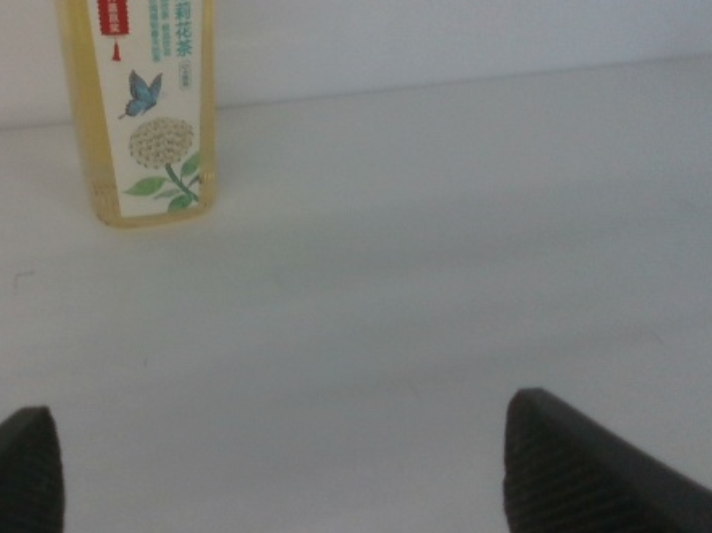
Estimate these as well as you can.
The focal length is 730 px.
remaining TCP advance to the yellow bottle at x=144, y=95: 214 mm
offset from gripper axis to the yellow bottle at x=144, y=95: Left 55 mm and up 29 mm
